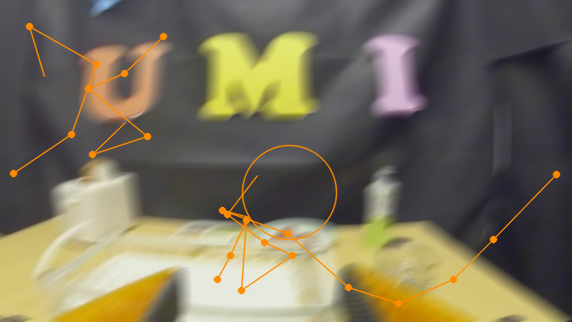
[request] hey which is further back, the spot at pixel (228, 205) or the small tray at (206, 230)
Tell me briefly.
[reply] I'd go with the spot at pixel (228, 205).
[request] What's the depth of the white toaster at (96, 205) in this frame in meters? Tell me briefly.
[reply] It's about 0.580 m away.
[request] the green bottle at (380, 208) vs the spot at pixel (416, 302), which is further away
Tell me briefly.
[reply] That's the green bottle at (380, 208).
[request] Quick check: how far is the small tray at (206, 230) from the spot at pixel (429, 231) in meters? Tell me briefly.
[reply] Straight line: 0.613 m.
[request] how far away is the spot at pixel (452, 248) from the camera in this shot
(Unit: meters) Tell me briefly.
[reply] About 0.658 m.
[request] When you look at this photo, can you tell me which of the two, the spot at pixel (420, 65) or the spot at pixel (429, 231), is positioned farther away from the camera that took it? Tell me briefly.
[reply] That's the spot at pixel (420, 65).
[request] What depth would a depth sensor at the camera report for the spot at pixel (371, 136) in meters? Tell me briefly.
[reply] That's 0.949 m.
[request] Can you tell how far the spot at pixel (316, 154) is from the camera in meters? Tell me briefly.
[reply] Roughly 0.946 m.
